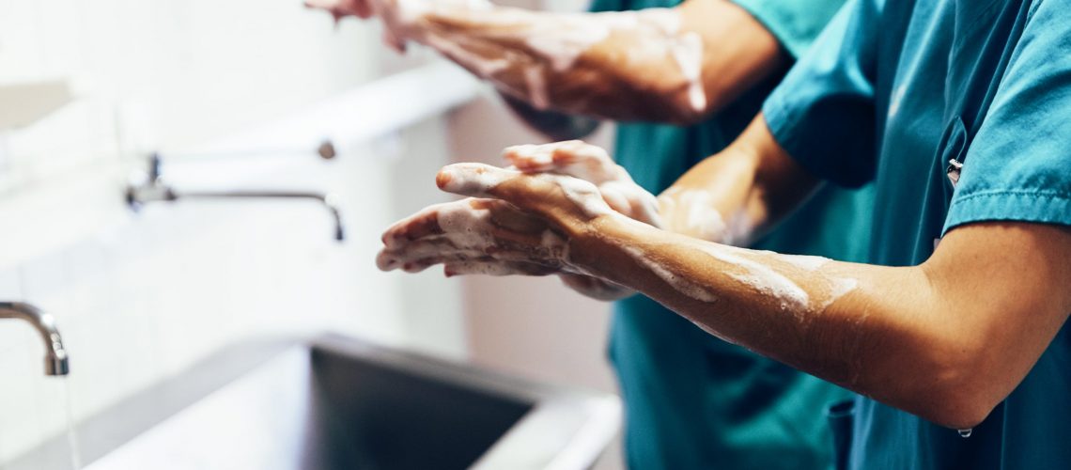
Q: what is distance of the wall-mounted faucet @ x=169, y=193 to the camera
A: ~1.49 metres
